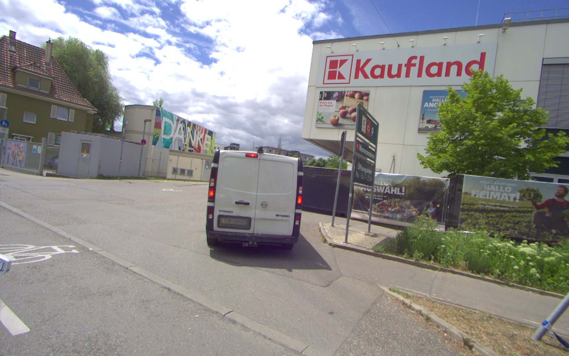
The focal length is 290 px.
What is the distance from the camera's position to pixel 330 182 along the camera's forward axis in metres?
12.9

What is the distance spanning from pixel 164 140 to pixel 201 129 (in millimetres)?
12149

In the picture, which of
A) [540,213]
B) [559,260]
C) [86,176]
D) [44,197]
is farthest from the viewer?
[86,176]

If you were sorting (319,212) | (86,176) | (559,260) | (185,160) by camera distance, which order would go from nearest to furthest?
1. (559,260)
2. (319,212)
3. (86,176)
4. (185,160)

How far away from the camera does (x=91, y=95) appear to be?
136 ft

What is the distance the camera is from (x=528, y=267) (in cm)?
567

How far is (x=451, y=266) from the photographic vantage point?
5897mm

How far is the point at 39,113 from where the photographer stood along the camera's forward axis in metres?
29.5

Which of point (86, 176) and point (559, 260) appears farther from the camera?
point (86, 176)

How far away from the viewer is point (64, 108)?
102 feet

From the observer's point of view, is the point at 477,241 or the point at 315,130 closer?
the point at 477,241

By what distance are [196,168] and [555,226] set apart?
37.5 metres

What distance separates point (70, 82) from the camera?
39.3 meters

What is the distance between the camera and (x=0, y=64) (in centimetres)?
2837

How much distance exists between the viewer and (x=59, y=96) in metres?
30.7

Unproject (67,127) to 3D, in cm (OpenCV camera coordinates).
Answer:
(-2346, -603, 3144)

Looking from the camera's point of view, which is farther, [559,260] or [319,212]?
[319,212]

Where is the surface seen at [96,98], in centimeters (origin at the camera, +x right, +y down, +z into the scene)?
(-2767, -1236, 4271)

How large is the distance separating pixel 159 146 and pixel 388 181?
143 feet

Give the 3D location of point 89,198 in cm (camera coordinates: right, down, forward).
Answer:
(-722, 44, 1078)

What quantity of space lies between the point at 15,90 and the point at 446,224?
3688cm

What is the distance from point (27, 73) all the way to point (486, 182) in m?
38.3

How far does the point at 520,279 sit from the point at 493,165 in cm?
629
